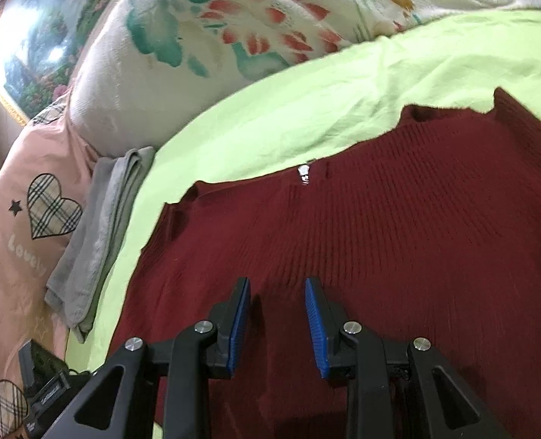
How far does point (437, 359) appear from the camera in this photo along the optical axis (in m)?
0.05

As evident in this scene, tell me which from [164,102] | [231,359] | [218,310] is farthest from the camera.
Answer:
[164,102]

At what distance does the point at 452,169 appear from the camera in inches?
4.27

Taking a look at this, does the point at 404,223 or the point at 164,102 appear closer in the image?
the point at 404,223

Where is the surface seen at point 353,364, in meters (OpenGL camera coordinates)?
(0.026, -0.046, -0.060)

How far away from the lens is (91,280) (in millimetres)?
375

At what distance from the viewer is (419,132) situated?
13.3 cm

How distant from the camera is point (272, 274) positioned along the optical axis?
0.14 metres

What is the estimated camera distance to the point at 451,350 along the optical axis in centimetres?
6.5

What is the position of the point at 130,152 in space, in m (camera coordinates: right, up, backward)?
(-0.336, 0.163, -0.475)

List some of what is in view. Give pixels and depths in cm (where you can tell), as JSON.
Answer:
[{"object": "folded grey towel", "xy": [100, 231], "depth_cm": 43.4}, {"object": "floral quilt", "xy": [203, 37], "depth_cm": 30.9}, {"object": "pink pillow", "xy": [16, 201]}]

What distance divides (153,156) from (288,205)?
0.49 m

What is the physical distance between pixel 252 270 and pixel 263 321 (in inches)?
1.43

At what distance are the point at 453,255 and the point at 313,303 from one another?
0.07 m

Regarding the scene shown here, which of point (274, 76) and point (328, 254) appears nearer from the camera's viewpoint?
point (328, 254)

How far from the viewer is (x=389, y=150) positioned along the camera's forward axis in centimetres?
14.6

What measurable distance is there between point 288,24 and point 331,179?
0.31 m

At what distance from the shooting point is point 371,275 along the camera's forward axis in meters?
0.11
